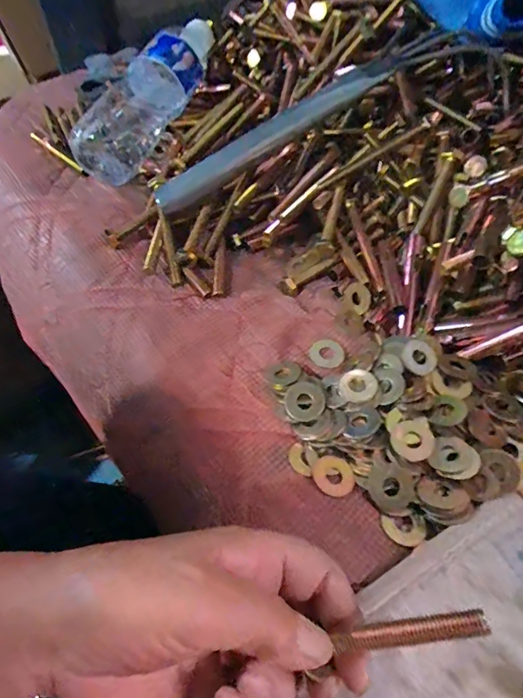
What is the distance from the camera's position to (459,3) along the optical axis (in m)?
0.397

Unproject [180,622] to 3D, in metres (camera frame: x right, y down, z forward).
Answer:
(-0.027, 0.093, 0.156)

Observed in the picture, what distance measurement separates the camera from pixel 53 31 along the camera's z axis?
0.649 metres

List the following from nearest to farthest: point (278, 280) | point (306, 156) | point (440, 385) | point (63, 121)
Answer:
point (440, 385)
point (278, 280)
point (306, 156)
point (63, 121)

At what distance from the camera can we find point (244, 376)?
12.39 inches

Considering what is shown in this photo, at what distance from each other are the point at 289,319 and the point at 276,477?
126mm

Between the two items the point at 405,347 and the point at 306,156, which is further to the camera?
the point at 306,156

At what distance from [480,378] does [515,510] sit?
0.278 ft

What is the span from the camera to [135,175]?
456 mm

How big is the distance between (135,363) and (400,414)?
188 millimetres

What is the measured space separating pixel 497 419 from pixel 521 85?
0.290 metres

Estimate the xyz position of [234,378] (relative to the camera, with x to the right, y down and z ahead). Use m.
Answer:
(-0.019, 0.020, 0.314)

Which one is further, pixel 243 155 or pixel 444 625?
pixel 243 155

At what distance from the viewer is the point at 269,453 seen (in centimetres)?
28.1

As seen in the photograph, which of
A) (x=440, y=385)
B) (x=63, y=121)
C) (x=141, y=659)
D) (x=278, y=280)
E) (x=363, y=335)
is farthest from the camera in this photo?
(x=63, y=121)

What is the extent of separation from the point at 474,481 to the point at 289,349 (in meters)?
0.143

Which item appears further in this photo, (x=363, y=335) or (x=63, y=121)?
(x=63, y=121)

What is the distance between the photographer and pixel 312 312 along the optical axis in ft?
1.165

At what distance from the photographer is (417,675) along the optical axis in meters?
0.202

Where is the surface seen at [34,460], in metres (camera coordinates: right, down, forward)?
(-0.290, 0.143, 0.586)

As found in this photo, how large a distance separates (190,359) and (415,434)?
0.157 meters

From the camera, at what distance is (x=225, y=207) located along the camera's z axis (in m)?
0.393

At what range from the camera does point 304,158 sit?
0.420m
